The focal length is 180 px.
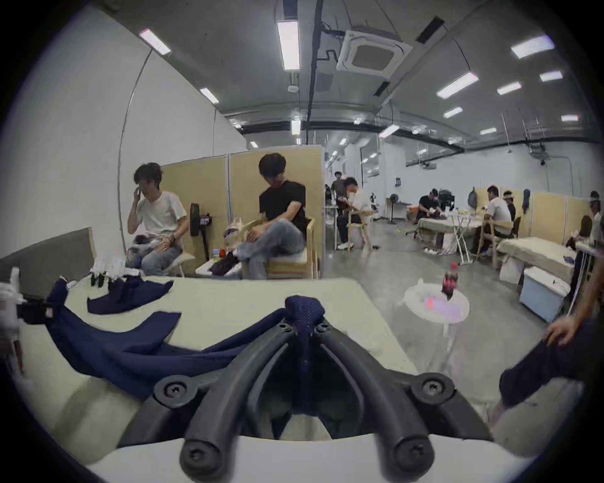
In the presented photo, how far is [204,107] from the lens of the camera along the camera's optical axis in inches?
99.11

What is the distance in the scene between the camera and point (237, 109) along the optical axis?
227.76 inches

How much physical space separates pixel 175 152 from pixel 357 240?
3455 mm

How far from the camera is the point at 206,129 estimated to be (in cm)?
273.6

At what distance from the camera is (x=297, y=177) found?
164.2cm

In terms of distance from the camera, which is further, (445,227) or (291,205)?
(445,227)

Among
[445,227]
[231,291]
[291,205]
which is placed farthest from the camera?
[445,227]

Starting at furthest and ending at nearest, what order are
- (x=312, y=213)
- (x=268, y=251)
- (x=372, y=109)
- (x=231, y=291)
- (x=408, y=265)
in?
(x=372, y=109) → (x=408, y=265) → (x=312, y=213) → (x=268, y=251) → (x=231, y=291)

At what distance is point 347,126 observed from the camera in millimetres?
5635

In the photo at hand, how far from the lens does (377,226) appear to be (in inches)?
221.98

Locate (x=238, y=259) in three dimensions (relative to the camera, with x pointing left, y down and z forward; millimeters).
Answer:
(425, 118, 1151)

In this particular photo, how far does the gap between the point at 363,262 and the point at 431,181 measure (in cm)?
722.9

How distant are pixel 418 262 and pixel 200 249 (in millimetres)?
2863

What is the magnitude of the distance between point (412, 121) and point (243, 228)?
854.8cm

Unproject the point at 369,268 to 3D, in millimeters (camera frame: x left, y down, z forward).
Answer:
(-875, 346, 2198)

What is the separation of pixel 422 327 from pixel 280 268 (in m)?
0.951

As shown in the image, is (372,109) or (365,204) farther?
(372,109)

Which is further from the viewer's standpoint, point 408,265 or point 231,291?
point 408,265

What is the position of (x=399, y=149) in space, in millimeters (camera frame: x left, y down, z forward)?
(-4209, -3968, 6344)

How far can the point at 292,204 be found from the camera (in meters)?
1.336

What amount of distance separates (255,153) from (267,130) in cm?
530.4

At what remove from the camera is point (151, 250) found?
1011mm

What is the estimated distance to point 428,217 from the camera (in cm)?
339.1
